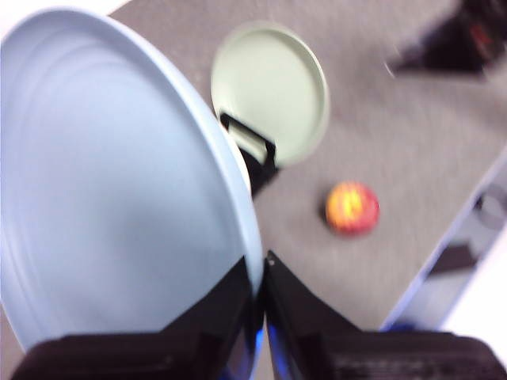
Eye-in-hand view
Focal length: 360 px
Q1. Checking: how far is the blue plate at 112,182 from the apple at 352,207?
[A] 36.6 centimetres [B] 77.6 centimetres [C] 8.1 centimetres [D] 17.2 centimetres
A1. A

Q2. Quick one: is the apple at 352,207 under 5 centimetres wide?
[A] No [B] Yes
A2. A

Q3. Which of the two, the blue plate at 112,182 or the apple at 352,207, is further from the camera?
[A] the blue plate [B] the apple
A3. B

